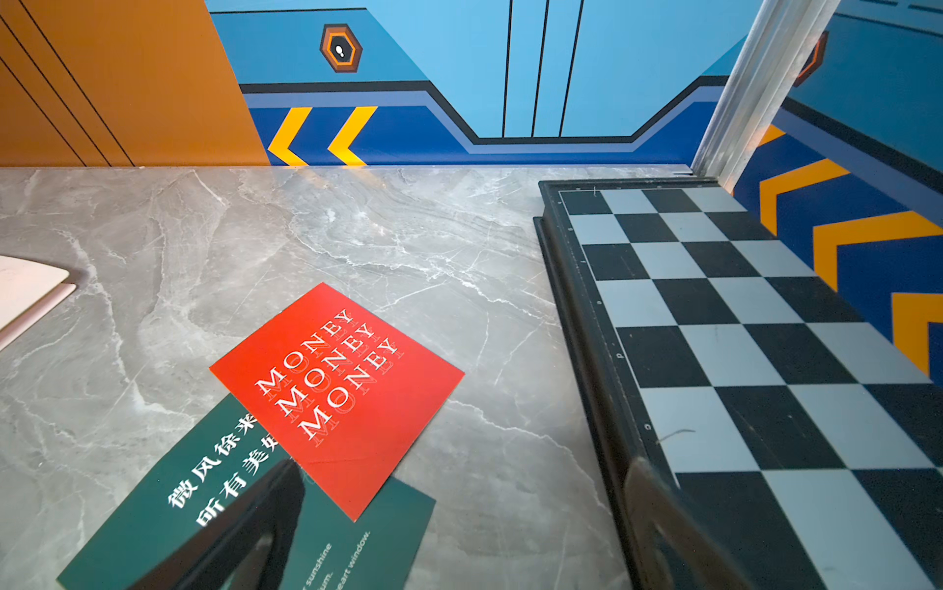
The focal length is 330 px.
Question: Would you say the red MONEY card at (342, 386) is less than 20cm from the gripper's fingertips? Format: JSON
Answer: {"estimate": true}

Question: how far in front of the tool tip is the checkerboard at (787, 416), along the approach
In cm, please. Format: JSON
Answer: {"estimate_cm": 4.9}

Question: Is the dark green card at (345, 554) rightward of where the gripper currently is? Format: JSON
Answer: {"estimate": false}

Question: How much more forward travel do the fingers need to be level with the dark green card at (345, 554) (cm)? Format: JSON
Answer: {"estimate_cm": 2.1}

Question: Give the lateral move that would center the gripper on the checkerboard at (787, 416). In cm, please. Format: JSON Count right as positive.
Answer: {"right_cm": 14.8}

